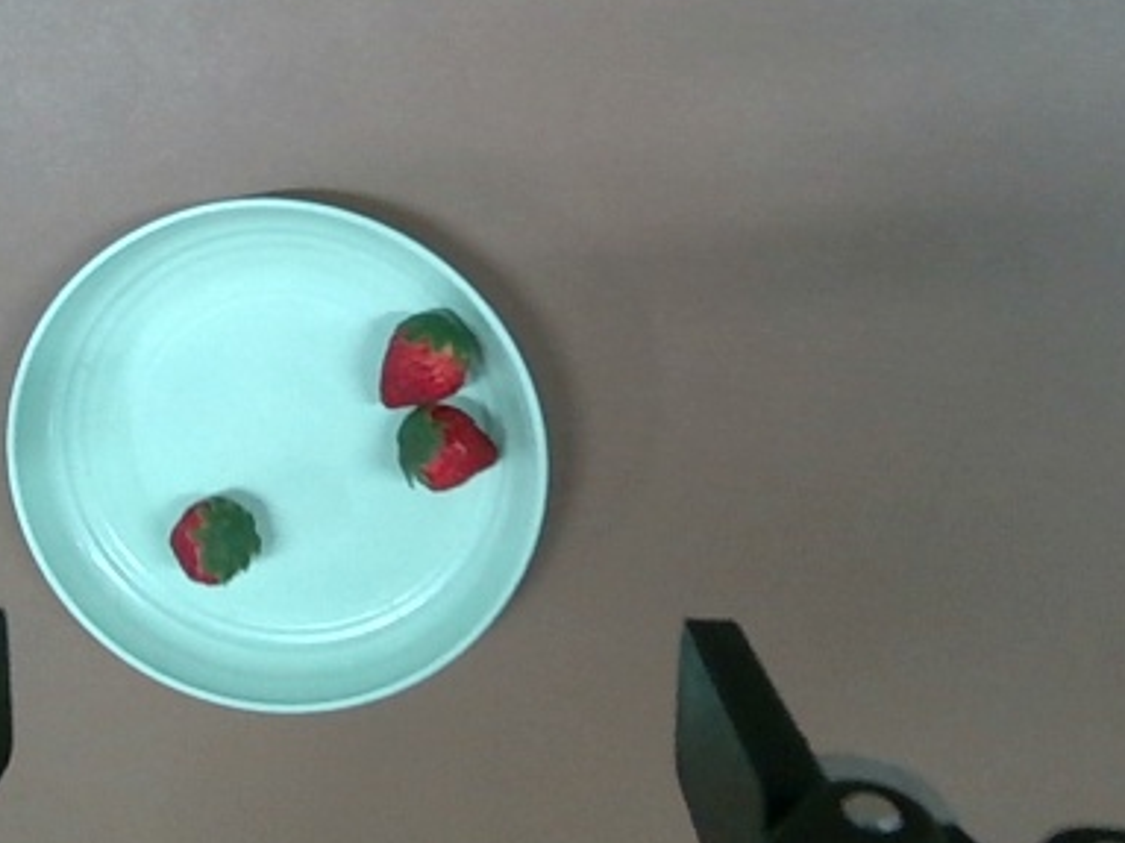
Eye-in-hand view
A snug case is made for the mint-green plate located at column 210, row 356 and another for the strawberry located at column 430, row 359. Which case should the gripper reach for to store the strawberry located at column 430, row 359, the bigger box or the smaller box?
The smaller box
If a lidar swept both from the same distance, which of the mint-green plate located at column 210, row 356 or the strawberry located at column 430, row 359 would it hit with more beams?
The mint-green plate
